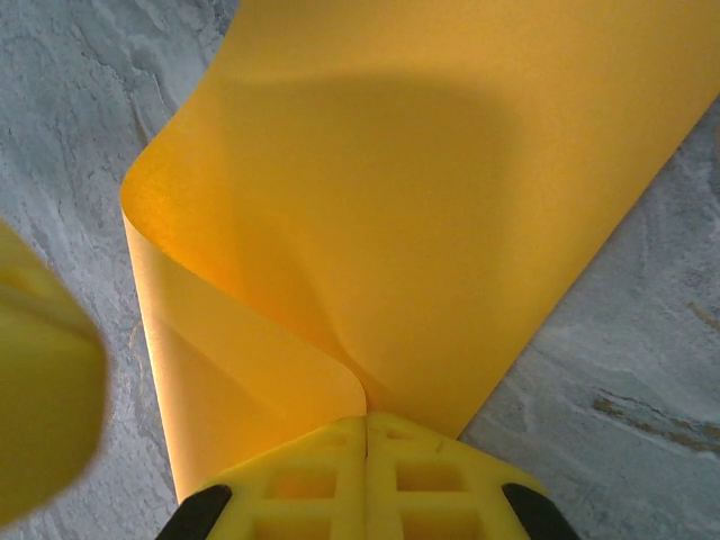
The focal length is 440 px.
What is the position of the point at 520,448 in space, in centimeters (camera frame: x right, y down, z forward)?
(3.0, 3.4, 8.3)

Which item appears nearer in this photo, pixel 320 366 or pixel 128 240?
pixel 320 366

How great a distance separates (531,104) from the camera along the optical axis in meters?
0.078

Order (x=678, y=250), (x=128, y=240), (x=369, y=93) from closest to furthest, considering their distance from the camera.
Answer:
1. (x=678, y=250)
2. (x=369, y=93)
3. (x=128, y=240)

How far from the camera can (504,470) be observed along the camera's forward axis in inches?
2.63

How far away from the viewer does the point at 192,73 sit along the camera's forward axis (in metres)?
0.113

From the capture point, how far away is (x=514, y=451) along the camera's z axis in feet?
0.275

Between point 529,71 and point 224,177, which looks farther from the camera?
point 224,177

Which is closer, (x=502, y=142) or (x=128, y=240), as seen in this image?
(x=502, y=142)

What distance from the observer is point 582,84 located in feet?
0.245

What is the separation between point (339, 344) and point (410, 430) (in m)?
0.025

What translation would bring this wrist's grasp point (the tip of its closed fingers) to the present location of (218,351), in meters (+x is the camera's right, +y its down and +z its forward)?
(-0.036, -0.016, 0.013)

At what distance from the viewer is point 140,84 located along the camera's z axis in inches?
4.78

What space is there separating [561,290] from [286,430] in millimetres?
66

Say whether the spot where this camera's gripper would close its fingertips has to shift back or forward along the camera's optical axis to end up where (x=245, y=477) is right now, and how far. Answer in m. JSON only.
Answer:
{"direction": "back", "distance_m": 0.027}

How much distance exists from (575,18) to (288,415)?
0.096 m

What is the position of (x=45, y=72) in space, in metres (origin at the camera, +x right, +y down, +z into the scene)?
(-0.101, -0.063, 0.139)

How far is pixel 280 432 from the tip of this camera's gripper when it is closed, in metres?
0.021

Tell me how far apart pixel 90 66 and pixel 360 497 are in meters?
0.141

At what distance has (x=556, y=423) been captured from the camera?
8.1cm

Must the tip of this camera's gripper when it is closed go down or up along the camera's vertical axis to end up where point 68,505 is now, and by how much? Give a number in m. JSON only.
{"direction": "down", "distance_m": 0.043}

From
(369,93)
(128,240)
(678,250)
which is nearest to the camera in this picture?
(678,250)

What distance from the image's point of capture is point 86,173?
0.133 metres

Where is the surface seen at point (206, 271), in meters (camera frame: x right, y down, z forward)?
(-0.039, 0.000, 0.110)

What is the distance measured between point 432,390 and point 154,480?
0.091 meters

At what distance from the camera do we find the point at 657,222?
7.3cm

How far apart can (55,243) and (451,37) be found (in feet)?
0.442
